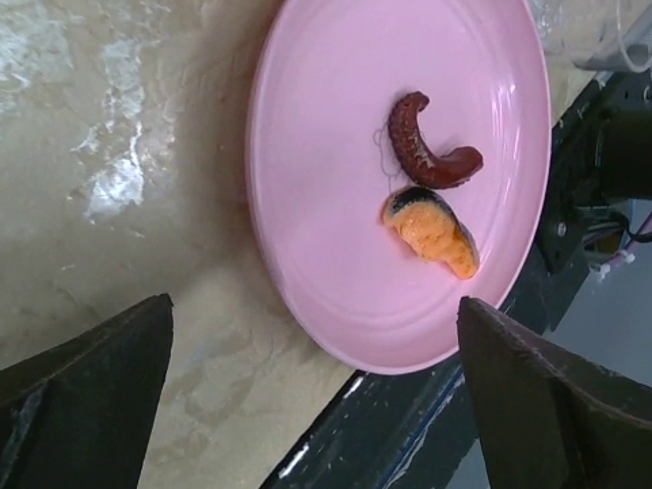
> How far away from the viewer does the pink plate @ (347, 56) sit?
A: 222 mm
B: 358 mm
A
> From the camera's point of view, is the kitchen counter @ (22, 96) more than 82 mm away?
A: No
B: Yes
B
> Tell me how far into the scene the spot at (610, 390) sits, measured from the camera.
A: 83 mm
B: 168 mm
A
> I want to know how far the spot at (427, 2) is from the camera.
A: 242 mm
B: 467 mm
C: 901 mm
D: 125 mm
A
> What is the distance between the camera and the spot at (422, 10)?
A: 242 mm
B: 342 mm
A
